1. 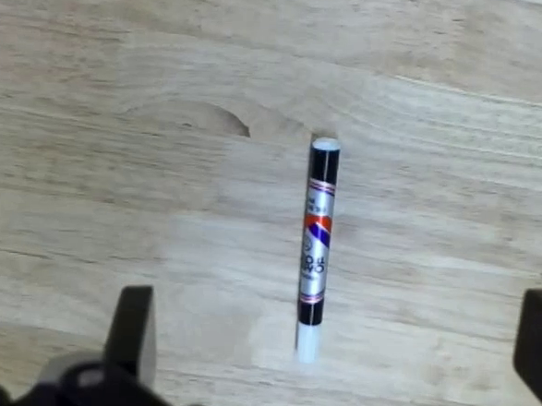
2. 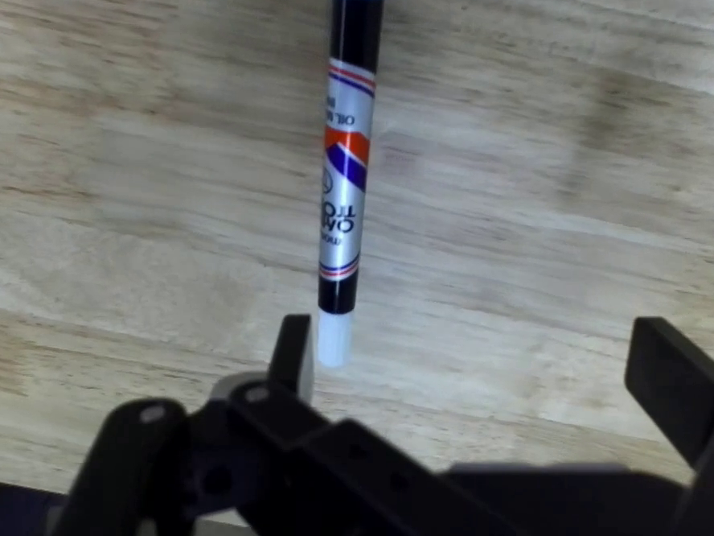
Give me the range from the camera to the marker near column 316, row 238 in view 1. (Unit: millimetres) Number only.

410

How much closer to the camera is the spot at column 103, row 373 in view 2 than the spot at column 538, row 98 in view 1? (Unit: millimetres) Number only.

132

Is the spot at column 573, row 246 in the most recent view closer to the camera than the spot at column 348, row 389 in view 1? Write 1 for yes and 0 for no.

1

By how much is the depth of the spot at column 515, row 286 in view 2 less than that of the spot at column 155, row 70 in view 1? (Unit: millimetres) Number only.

156

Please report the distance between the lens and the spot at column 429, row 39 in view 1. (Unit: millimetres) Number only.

393

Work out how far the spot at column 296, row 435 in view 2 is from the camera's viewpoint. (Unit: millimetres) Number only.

101

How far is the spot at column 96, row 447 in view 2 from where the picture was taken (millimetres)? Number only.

101

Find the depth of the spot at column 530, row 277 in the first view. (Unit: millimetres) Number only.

439

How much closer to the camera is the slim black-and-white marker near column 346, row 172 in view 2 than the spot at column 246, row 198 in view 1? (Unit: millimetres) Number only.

219

